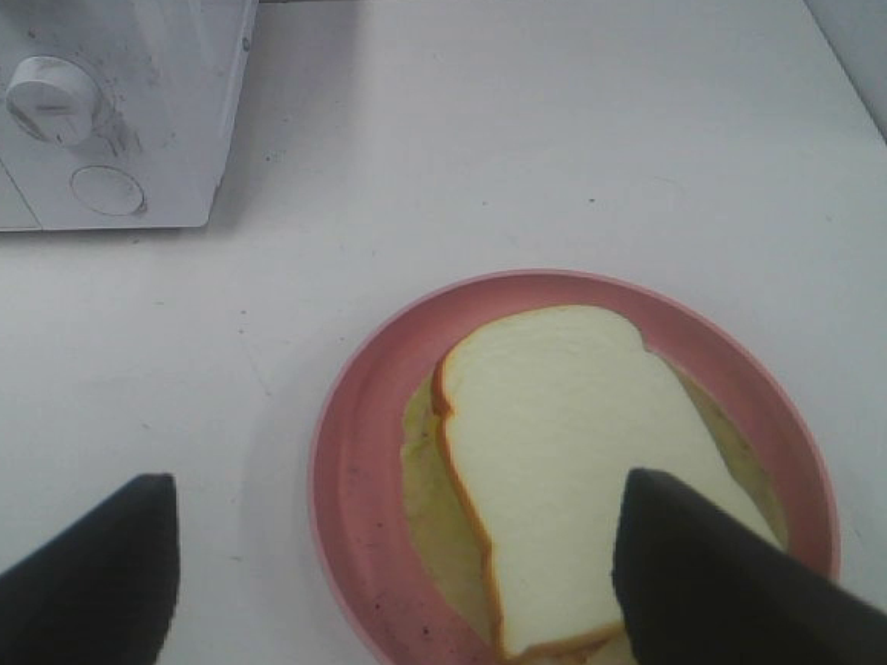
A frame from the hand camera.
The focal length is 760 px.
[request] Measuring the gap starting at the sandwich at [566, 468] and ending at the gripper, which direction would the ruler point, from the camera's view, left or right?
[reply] Left.
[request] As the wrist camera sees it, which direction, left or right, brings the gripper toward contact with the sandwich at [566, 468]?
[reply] Right.
